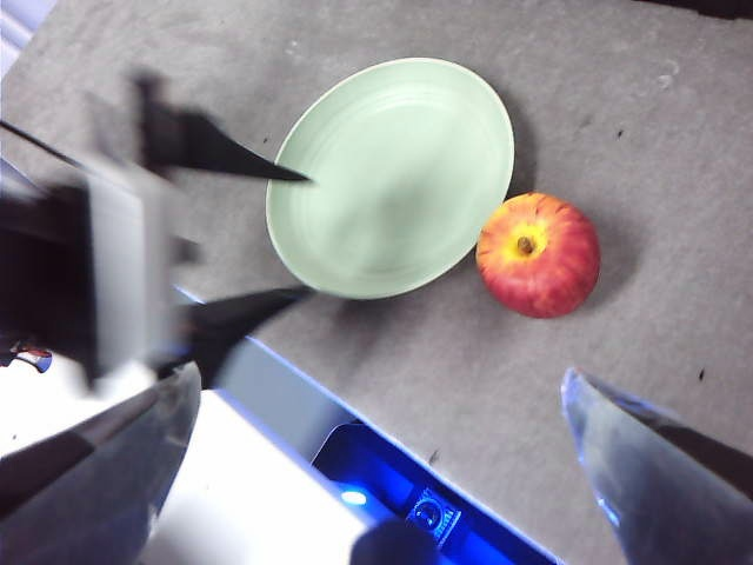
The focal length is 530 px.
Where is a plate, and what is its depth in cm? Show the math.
Pixel: (394, 178)
Edge pixels: (317, 289), (460, 66)
Apparent size = √((460 - 317)² + (289 - 66)²) = 265 px
Real size ≈ 20.0 cm
Depth = focal length · real size / apparent size = 530 · 20.0 / 265 = 40.0 cm
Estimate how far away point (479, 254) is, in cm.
31.1
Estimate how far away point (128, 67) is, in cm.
61.3
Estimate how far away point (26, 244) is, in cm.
22.0
